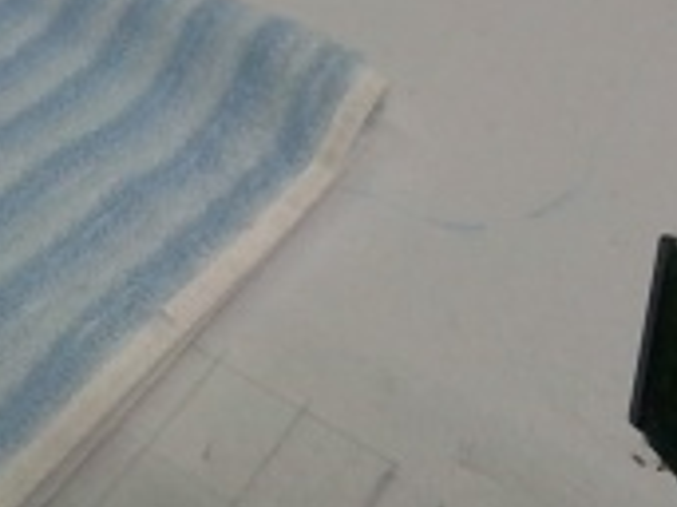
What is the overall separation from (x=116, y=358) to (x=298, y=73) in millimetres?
98

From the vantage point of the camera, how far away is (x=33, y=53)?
227 millimetres

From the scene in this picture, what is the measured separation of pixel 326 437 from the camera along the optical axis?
0.163 meters

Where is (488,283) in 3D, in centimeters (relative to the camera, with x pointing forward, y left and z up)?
(19.5, -3.2, -0.6)

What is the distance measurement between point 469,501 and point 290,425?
34 mm

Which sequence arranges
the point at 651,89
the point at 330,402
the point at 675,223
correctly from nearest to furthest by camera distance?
the point at 330,402, the point at 675,223, the point at 651,89

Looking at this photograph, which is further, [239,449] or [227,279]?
[227,279]

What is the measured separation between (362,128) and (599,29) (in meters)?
0.091

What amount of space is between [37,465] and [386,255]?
0.088 m

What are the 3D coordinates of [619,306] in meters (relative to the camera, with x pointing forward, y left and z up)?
(0.196, -0.059, -0.011)

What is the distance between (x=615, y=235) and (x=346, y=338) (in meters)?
0.072

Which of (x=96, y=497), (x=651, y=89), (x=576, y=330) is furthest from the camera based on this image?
(x=651, y=89)

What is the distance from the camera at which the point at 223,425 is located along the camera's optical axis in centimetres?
16.1

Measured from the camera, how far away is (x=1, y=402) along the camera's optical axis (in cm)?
15.5

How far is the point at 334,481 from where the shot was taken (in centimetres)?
15.7

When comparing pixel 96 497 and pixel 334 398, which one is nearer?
pixel 96 497

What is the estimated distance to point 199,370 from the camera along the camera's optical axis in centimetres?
16.8

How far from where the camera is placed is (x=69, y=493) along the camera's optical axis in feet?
0.482

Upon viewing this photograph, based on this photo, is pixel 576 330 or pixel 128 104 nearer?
pixel 576 330

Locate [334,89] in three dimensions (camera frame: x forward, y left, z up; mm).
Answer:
(225, 2, 42)

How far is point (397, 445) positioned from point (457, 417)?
0.014 meters

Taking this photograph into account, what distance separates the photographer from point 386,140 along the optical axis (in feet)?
0.732

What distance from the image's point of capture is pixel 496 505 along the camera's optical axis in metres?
0.159
